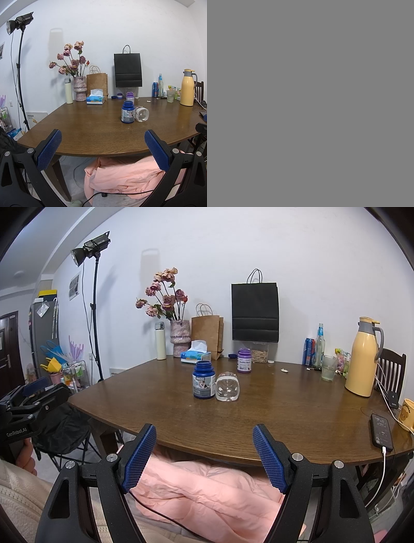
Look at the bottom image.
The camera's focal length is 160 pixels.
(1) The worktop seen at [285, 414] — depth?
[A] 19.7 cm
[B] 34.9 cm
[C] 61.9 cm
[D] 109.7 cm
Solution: [B]
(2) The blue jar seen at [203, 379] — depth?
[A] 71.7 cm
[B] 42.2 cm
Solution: [B]
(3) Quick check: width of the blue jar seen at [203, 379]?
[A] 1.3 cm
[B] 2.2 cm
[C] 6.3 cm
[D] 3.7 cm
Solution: [C]
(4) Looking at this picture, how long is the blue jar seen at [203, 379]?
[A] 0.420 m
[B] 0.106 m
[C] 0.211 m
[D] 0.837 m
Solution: [B]
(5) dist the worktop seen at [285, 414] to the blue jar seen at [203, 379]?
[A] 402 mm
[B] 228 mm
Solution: [B]
